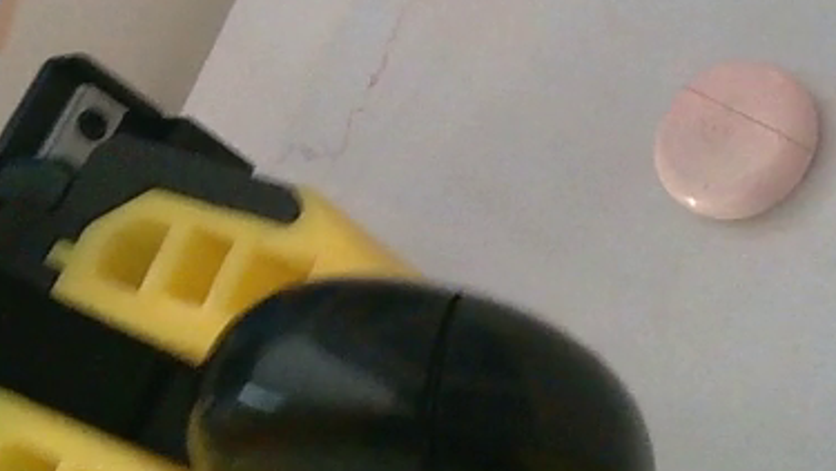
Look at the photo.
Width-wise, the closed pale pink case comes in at 0.046 metres.
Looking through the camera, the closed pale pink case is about 0.259 metres away.
